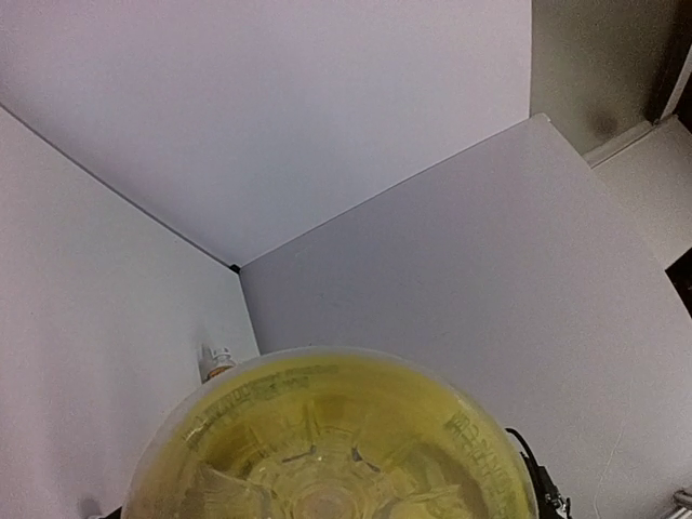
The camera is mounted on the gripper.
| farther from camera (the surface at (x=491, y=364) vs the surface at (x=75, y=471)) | The surface at (x=491, y=364). |
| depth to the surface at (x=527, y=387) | 67.1 cm. |
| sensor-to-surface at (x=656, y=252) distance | 114.8 cm. |
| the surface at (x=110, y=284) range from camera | 48.4 cm. |
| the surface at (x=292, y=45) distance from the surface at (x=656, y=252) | 159.2 cm. |
